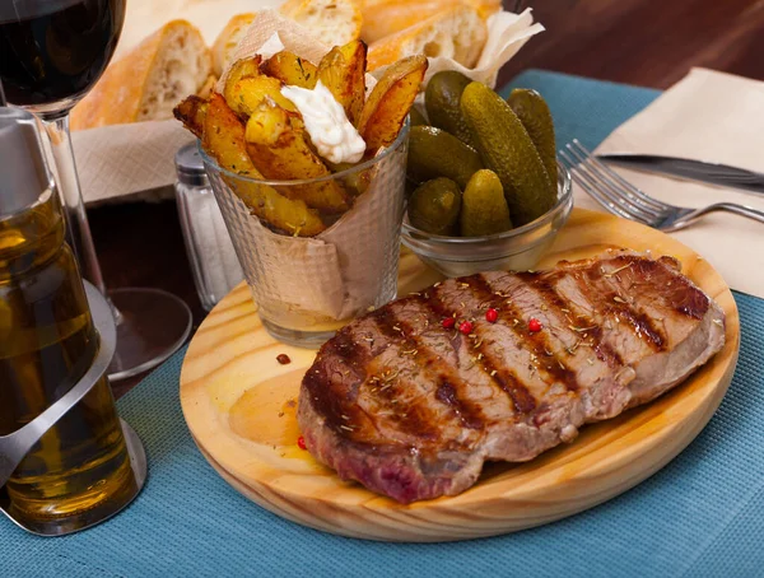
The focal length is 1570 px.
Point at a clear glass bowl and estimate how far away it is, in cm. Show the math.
Pixel: (493, 245)
Edge pixels: (423, 260), (569, 215)
Span in pixels = √((569 - 423)² + (260 - 215)²) = 153 px
Real span ≈ 7.7 cm
Distance = focal length × real span / span in pixels = 1570 × 7.7 / 153 = 79.0 cm
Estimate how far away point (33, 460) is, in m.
0.667
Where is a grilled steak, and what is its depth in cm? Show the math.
Pixel: (501, 371)
Edge pixels: (306, 432), (711, 302)
Span in pixels = √((711 - 306)² + (432 - 302)²) = 425 px
Real span ≈ 18.4 cm
Distance = focal length × real span / span in pixels = 1570 × 18.4 / 425 = 68.0 cm
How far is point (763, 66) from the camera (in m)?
1.056
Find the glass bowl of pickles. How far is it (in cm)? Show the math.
Pixel: (481, 178)
Edge pixels: (476, 84), (487, 270)
Span in pixels = √((487 - 476)² + (270 - 84)²) = 186 px
Real span ≈ 9.3 cm
Distance = focal length × real span / span in pixels = 1570 × 9.3 / 186 = 78.5 cm
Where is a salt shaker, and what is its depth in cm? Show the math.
Pixel: (204, 231)
Edge pixels: (183, 147), (220, 298)
Span in pixels = √((220 - 183)² + (298 - 147)²) = 155 px
Real span ≈ 8.3 cm
Distance = focal length × real span / span in pixels = 1570 × 8.3 / 155 = 84.1 cm
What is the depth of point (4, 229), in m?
0.624
